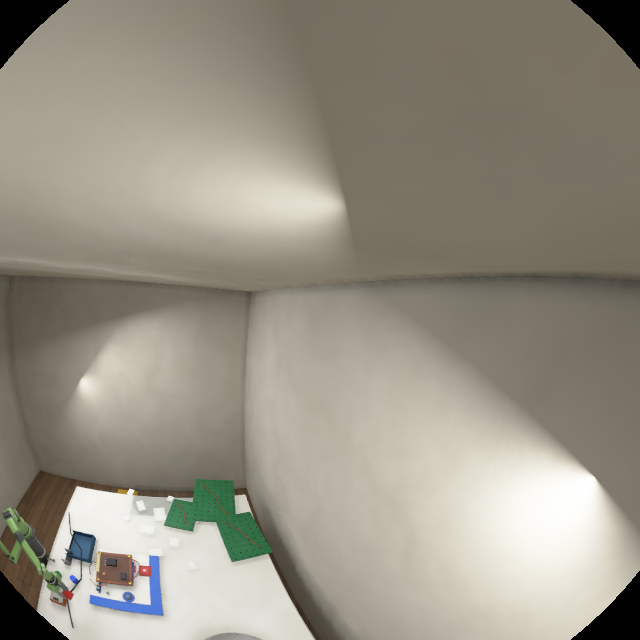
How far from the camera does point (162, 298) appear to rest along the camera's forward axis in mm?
1962

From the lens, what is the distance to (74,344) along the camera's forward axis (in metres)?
1.534

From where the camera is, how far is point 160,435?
2.001 metres

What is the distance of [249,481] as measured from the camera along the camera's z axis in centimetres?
226.8

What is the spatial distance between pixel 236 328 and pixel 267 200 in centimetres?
226.3

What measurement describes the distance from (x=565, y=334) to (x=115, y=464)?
3.467m

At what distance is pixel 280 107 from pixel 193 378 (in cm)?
250.3

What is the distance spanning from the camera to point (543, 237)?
0.157 metres

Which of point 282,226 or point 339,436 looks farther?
point 339,436

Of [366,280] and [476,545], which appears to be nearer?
[476,545]

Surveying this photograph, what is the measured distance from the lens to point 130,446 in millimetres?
1834

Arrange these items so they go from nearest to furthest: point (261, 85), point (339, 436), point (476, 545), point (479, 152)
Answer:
1. point (261, 85)
2. point (479, 152)
3. point (476, 545)
4. point (339, 436)

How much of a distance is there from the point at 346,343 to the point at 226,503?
1.687 meters

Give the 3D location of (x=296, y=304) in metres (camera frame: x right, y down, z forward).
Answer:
(-0.118, -0.078, 1.220)

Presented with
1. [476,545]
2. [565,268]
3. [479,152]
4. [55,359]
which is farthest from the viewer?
[55,359]

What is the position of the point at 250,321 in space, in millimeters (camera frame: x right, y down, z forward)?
(-664, 14, 2277)

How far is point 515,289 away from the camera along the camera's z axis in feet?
1.070

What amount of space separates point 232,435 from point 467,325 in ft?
8.651

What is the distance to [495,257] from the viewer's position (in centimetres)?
26.1

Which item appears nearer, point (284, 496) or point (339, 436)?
point (339, 436)

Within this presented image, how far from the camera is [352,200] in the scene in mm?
188

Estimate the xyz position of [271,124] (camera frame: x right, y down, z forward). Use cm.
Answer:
(-2.5, -10.1, 9.7)

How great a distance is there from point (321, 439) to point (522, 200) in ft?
3.183
